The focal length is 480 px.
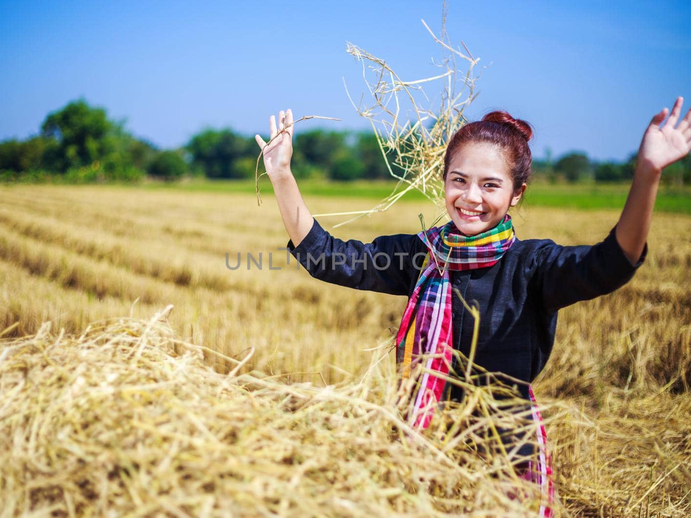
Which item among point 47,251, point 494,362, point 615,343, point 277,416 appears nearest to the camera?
point 277,416

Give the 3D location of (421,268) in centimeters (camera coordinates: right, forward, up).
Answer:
(35, 222, -4)

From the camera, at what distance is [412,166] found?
9.32 feet

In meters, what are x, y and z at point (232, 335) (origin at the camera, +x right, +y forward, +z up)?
(-0.94, 3.97, -0.63)

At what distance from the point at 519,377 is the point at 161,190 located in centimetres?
3876

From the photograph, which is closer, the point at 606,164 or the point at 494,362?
the point at 494,362

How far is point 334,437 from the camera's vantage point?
4.77ft

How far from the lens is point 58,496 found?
3.97 ft

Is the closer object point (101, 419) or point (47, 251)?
point (101, 419)

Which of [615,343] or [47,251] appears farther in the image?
[47,251]

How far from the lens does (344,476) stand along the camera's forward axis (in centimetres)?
137

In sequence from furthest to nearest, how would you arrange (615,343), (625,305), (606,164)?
(606,164), (625,305), (615,343)

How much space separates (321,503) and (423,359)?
0.83 meters

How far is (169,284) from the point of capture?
6.25m

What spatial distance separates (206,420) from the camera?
1.31 m

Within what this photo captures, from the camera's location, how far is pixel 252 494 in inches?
46.0

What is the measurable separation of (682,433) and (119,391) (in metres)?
3.56

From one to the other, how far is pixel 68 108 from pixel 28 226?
66.5m

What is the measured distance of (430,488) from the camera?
1583 mm

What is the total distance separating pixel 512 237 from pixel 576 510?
4.71ft

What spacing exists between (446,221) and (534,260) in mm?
1329

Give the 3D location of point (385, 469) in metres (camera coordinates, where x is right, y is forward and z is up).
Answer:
(0.12, 1.42, -0.62)

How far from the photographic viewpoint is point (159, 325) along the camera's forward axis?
5.97ft
